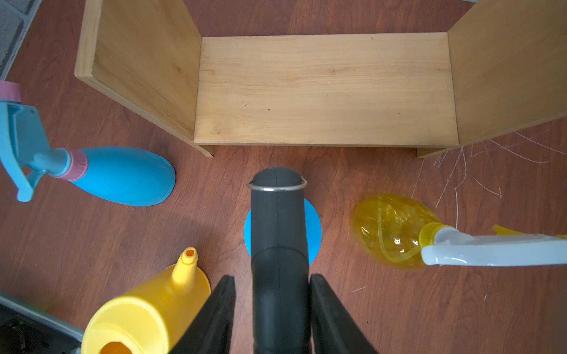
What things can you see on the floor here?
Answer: Wooden shelf, blue spray bottle, yellow spray bottle, yellow watering can, round blue object
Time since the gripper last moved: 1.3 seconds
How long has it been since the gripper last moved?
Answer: 1.3 seconds
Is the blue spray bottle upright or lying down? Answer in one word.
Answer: Lying
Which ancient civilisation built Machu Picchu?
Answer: The Inca
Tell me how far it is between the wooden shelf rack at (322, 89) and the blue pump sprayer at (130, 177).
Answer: About 282 mm
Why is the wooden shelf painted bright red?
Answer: It isn't red; the shelf is a pale, light-coloured wood.
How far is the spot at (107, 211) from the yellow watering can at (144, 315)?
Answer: About 228 mm
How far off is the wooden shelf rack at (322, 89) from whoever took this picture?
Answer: About 274 mm
